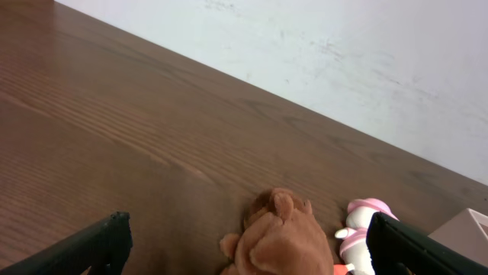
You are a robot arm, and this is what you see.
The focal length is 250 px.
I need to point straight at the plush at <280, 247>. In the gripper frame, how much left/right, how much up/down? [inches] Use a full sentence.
It's 1.0 inches to the right and 3.1 inches down in the gripper's frame.

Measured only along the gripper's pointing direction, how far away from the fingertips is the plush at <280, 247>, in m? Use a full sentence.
The approach-axis offset between the TCP and the plush at <280, 247> is 0.056 metres.

